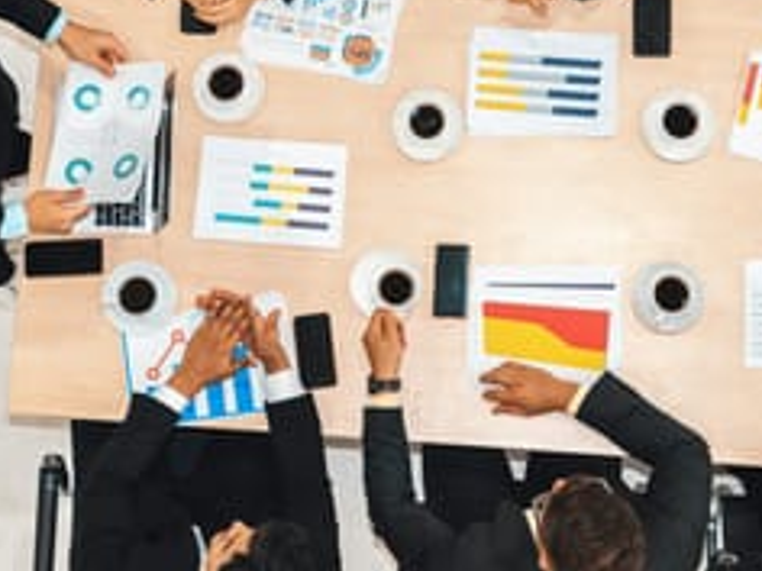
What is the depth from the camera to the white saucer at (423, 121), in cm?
275.0
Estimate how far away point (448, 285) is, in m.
2.715
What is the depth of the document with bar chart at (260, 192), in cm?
275.4
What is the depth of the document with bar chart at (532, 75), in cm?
278.9
